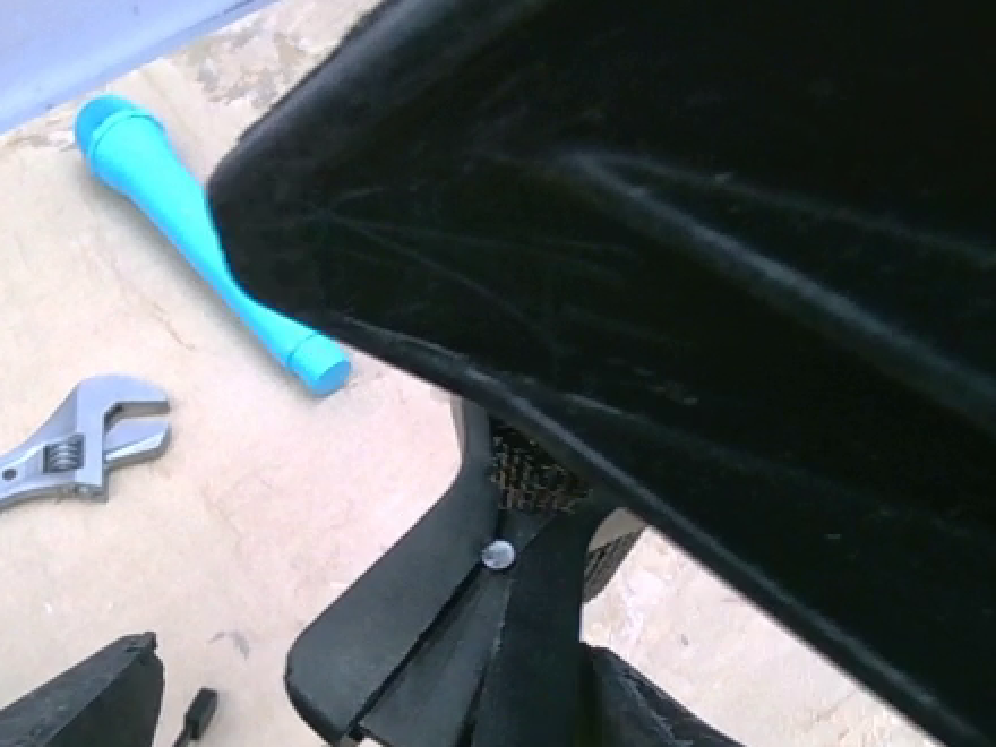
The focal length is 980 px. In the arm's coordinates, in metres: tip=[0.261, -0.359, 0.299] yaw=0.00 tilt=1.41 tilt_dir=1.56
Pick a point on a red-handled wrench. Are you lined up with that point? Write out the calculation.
Red-handled wrench: at (100, 435)
Where the gripper would land, going straight down: (365, 666)
Error right in the image: about -0.136 m
Error up in the image: about 0.230 m
Image right, in the arm's axes = (cos(yaw), sin(yaw)) = (cos(0.00), sin(0.00)) = (1.000, 0.000)
Image up, in the arm's axes = (-sin(yaw), cos(yaw)) = (0.000, 1.000)
Move = error right * image right + error up * image up = -0.136 * (1.000, 0.000) + 0.230 * (0.000, 1.000) = (-0.136, 0.230) m
New position = tip + move = (0.261, -0.359) + (-0.136, 0.230) = (0.125, -0.129) m
Length of the move = sqrt((-0.136)^2 + 0.230^2) = 0.267 m
Lined up (within 0.02 m)? 0.267 >= 0.02, so no
